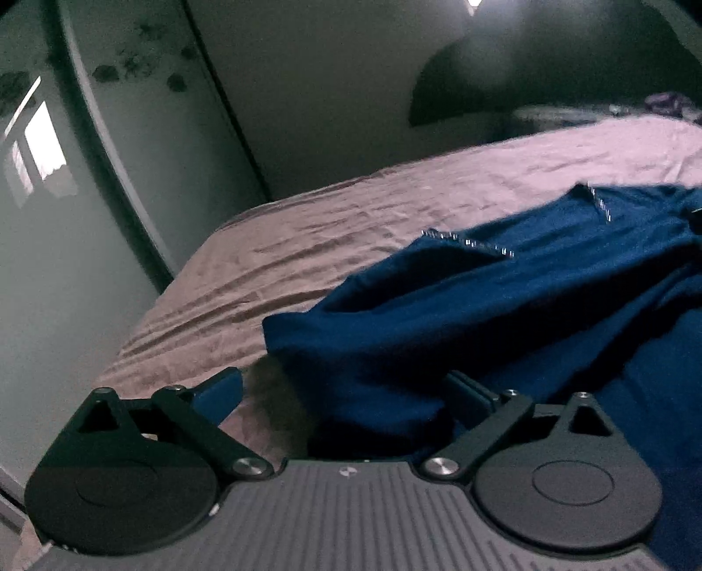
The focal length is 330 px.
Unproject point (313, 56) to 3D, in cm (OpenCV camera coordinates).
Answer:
(-14.5, -101.7, 111.5)

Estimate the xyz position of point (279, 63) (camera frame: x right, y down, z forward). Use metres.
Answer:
(-0.295, -1.010, 1.137)

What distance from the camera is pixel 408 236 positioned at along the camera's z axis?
1.083 ft

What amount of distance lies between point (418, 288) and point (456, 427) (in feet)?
0.37

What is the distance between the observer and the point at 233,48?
109.0 centimetres

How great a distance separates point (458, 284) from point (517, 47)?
1.45 metres

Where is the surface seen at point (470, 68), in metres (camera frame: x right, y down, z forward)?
(0.522, -0.960, 1.060)

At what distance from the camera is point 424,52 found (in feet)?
3.47

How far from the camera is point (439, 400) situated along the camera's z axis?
0.15m

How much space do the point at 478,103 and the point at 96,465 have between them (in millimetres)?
1521

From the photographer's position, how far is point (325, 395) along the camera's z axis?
0.16 m

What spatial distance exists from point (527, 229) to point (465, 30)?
131.1 cm

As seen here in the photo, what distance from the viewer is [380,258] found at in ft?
1.02

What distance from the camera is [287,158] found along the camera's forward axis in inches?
54.93

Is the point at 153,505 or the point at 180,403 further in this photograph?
the point at 180,403

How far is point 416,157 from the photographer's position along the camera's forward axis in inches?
52.12

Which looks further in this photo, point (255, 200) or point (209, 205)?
point (255, 200)

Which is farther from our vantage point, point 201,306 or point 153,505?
point 201,306

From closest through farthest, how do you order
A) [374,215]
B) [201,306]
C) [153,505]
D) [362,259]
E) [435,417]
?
1. [153,505]
2. [435,417]
3. [362,259]
4. [201,306]
5. [374,215]

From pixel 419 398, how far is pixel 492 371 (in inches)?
1.62

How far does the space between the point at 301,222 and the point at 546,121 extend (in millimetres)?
848

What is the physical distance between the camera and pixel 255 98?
1.24 meters

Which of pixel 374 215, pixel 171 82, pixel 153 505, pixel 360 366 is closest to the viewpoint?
pixel 153 505
